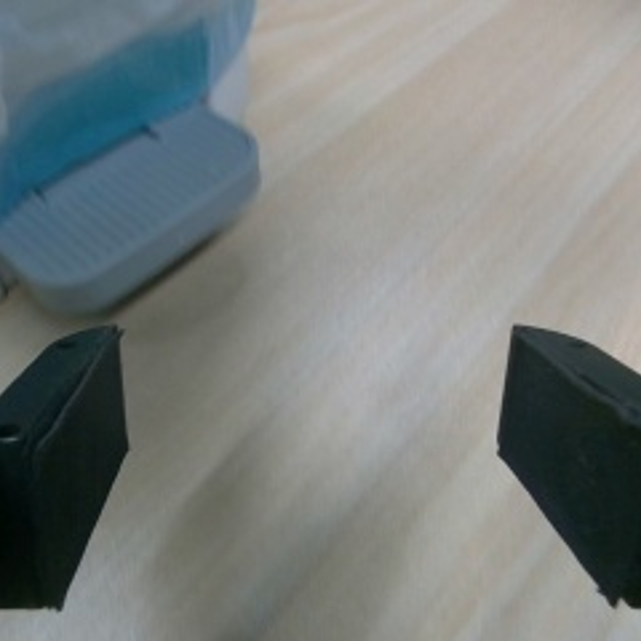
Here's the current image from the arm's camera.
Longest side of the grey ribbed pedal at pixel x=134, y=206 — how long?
70 mm, roughly.
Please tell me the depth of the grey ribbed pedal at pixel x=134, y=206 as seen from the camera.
Somewhere near 141 mm.
